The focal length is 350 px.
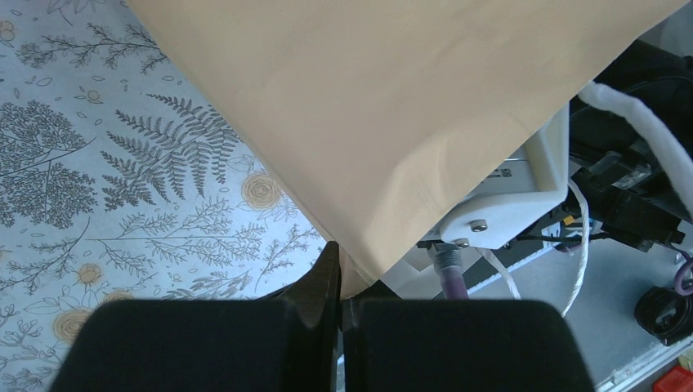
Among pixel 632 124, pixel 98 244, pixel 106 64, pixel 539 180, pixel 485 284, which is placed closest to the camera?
pixel 539 180

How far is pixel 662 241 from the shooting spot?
0.372 metres

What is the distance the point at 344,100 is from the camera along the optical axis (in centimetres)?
11.6

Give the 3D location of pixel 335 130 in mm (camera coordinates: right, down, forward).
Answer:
(-4, -23, 114)

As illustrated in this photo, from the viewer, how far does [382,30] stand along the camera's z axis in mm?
120

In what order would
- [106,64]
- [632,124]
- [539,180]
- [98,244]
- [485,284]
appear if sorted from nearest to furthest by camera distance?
[539,180], [632,124], [106,64], [98,244], [485,284]

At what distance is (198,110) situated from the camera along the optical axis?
31.7 cm

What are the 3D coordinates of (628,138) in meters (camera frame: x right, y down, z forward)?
(0.118, -0.026, 0.147)

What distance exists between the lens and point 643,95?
143 millimetres

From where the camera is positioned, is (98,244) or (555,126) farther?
(98,244)

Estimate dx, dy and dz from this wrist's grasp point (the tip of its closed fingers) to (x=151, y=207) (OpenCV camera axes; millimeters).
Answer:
(-182, -11, 177)

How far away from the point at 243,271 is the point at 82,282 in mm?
145

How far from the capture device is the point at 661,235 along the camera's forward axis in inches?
14.61

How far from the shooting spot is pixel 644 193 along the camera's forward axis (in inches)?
6.32

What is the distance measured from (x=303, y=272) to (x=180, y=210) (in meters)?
0.147

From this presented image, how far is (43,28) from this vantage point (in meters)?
0.265

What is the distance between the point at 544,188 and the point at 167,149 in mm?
308

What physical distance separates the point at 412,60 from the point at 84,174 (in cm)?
31.0

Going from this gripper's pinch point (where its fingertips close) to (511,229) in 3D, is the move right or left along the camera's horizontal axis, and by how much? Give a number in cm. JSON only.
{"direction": "right", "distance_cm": 6.0}

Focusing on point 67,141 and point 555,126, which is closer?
point 555,126

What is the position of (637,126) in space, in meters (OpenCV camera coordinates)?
(0.111, -0.028, 0.133)

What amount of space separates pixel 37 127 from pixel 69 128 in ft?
0.071

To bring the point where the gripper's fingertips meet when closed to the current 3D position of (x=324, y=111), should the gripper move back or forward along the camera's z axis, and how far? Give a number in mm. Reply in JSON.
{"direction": "back", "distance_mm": 33}

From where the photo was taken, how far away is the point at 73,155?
29.3cm

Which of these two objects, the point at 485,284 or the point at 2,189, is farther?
the point at 485,284

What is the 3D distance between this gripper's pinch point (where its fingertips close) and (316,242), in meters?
0.250

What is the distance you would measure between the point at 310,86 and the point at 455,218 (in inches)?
2.61
